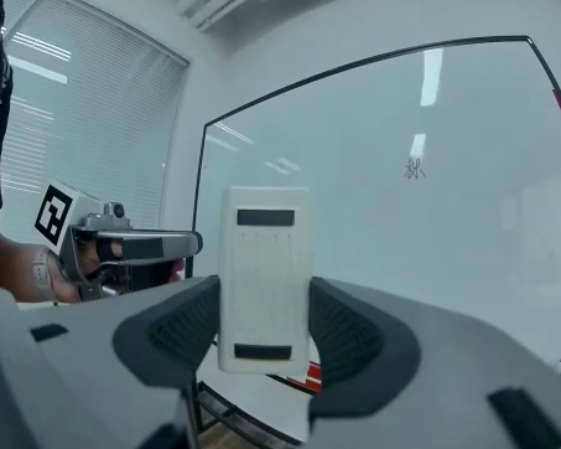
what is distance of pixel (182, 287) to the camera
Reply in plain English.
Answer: Close to 8.3 cm.
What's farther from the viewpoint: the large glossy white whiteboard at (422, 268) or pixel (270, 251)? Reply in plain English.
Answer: The large glossy white whiteboard at (422, 268) is deeper.
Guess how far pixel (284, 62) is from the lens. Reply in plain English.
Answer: The camera is 87.4 cm from pixel (284, 62).
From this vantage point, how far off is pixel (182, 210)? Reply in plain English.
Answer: Roughly 106.0 cm.
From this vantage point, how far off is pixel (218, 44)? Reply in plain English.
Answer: The camera is 107.7 cm from pixel (218, 44).
